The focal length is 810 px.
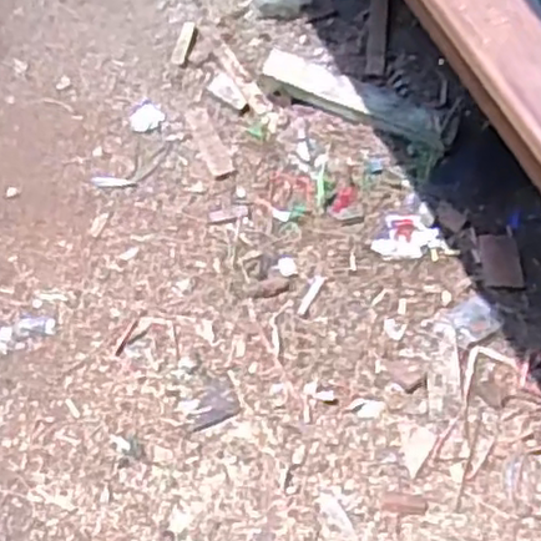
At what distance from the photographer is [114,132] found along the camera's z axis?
133.8 cm

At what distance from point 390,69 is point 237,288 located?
463 millimetres

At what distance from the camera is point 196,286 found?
4.017 ft

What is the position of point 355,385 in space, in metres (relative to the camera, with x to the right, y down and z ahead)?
(0.119, 0.160, 1.125)

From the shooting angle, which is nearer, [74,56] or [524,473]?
[524,473]

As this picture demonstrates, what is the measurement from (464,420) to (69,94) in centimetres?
82.0

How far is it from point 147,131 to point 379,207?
0.395m

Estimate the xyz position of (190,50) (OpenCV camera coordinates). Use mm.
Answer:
(-134, -365, 1377)

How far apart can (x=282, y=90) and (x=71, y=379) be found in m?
0.569

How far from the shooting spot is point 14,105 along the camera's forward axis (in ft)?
4.473

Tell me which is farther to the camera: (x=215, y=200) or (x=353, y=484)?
(x=215, y=200)

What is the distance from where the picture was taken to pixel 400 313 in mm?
1187

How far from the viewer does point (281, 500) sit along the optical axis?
42.07 inches

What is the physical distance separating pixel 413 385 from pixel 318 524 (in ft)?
0.752

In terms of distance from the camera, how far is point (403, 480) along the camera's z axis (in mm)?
1086

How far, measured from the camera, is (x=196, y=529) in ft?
3.555

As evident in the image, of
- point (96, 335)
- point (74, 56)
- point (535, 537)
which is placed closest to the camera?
point (535, 537)

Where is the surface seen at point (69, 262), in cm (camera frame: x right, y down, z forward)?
(-30.7, -1.2, 124.6)

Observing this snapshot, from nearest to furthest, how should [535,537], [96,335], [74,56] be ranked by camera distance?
[535,537] < [96,335] < [74,56]

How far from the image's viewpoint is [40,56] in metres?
1.396

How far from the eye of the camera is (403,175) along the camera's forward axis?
51.13 inches

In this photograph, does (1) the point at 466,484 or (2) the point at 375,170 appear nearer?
(1) the point at 466,484

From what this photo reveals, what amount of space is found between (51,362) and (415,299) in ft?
1.775
